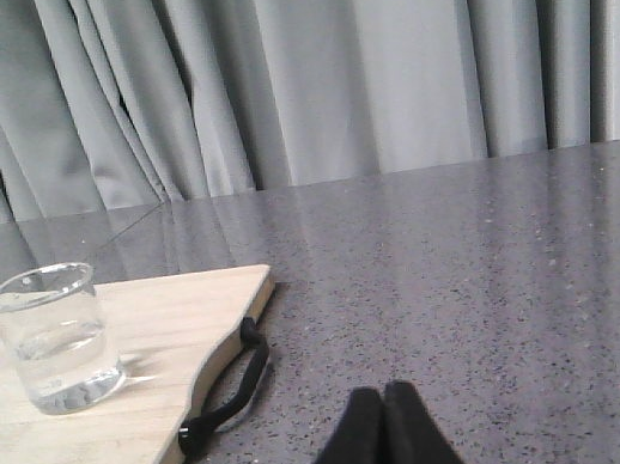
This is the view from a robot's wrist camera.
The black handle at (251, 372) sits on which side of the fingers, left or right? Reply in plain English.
To center on the black handle at (251, 372), the arm must translate left.
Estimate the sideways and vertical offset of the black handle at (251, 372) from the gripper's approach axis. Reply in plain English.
Aligning the claw with the black handle at (251, 372) in the tool frame takes 2.7 inches to the left and 3.4 inches down.
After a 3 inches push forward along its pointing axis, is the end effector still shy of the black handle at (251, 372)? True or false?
true
